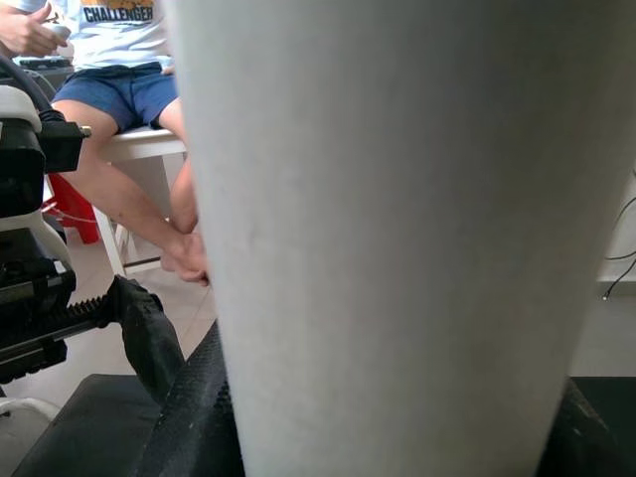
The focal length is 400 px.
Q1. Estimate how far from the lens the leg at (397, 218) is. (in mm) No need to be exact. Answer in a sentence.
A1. From the viewpoint of this photo, the leg at (397, 218) is 46 mm away.

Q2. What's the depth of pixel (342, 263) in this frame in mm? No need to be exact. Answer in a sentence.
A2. In camera coordinates, pixel (342, 263) has a depth of 49 mm.

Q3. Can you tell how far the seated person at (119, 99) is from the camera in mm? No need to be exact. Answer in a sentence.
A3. Along the camera's viewing axis, the seated person at (119, 99) is 945 mm out.

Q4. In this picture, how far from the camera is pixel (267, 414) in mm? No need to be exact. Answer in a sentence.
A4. From the lens, pixel (267, 414) is about 61 mm away.

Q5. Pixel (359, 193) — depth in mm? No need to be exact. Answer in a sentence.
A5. Pixel (359, 193) has a depth from the camera of 46 mm.

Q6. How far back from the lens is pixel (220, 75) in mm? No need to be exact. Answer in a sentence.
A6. Seen from the camera, pixel (220, 75) lies at a depth of 47 mm.

